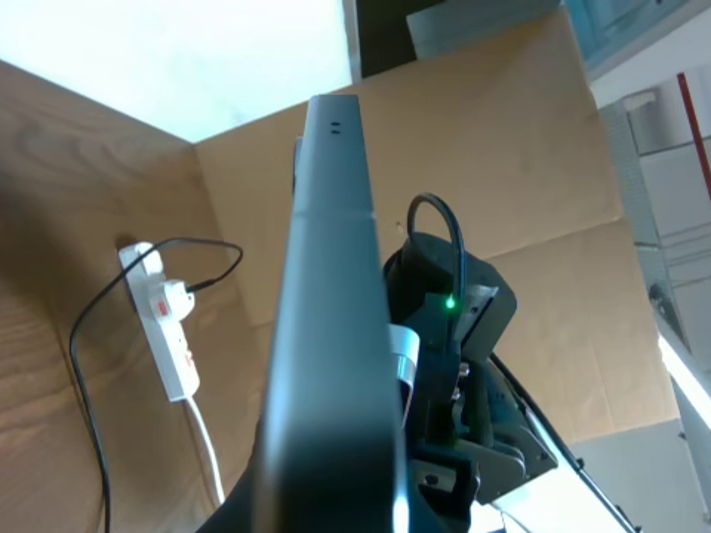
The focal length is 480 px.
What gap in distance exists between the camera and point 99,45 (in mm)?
505

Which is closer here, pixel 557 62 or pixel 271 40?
pixel 271 40

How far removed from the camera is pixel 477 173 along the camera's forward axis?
978 mm

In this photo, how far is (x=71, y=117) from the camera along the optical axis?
565mm

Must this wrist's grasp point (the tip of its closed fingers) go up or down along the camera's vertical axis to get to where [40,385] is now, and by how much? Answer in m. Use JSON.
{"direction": "down", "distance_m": 0.069}

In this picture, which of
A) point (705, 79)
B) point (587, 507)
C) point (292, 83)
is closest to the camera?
point (587, 507)

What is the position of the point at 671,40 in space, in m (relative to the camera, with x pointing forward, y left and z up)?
(2.951, -1.862, 1.335)

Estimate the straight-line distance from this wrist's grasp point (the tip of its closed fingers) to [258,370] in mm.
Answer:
954

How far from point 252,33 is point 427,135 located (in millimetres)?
462

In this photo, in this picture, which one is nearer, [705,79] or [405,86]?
[405,86]

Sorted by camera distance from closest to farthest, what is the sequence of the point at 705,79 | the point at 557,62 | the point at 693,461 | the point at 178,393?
1. the point at 178,393
2. the point at 557,62
3. the point at 705,79
4. the point at 693,461

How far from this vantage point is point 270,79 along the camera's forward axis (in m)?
0.80

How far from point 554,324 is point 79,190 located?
2.902 ft

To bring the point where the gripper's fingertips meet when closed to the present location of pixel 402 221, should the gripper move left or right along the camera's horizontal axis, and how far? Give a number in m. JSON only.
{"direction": "right", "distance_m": 0.101}

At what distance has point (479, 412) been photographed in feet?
0.94

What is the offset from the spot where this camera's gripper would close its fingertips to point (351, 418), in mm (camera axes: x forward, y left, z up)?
(-34, -7, 15)

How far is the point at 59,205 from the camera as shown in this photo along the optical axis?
0.49m

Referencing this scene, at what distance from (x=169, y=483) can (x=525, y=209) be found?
2.606 ft

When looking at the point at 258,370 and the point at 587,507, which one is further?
the point at 258,370

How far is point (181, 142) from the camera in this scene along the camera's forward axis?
94.6 centimetres

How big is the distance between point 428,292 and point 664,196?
373.2 centimetres

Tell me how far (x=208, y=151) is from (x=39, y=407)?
2.415 feet

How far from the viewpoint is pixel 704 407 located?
9.956 feet

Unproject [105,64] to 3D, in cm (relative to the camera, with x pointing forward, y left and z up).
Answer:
(55.0, 29.7, 24.1)

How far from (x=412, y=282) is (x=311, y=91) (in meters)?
0.78

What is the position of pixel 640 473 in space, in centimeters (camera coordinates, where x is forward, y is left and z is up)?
(370.2, -211.9, -154.3)

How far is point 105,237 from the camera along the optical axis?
0.57m
